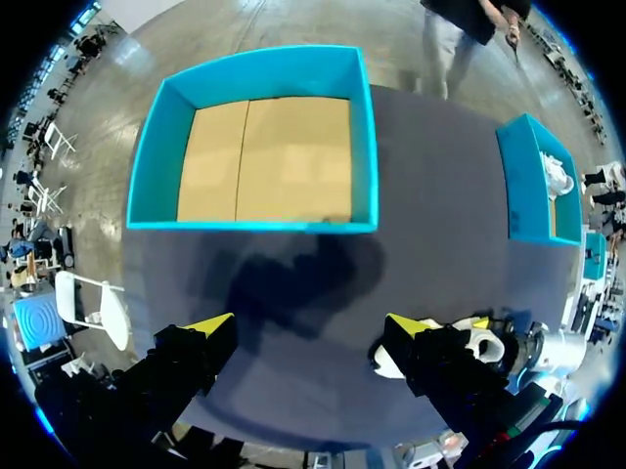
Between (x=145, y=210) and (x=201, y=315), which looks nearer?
(x=145, y=210)

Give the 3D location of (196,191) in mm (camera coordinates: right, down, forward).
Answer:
(-234, -99, 367)

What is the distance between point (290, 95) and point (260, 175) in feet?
0.611

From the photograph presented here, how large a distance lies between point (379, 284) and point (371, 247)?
70 mm

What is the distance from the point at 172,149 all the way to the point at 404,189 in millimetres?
468

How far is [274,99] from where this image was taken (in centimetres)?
35.7

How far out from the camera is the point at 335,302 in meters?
0.360

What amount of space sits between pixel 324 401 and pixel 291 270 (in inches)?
12.49

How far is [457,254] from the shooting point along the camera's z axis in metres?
0.347

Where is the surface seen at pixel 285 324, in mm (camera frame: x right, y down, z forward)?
(-49, 161, 365)

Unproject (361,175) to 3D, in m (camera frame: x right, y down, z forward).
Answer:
(0.069, -0.088, 0.270)

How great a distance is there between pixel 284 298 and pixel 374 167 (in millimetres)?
268

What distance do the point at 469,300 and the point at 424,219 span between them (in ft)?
0.725

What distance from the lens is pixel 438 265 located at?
35.0cm

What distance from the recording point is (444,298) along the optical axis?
1.145 feet

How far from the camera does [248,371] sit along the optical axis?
37.0 centimetres

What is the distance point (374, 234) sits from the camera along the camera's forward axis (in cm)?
35.6

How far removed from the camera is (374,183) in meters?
0.219

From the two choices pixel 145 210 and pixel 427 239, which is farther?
pixel 427 239

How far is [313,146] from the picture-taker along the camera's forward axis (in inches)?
14.02
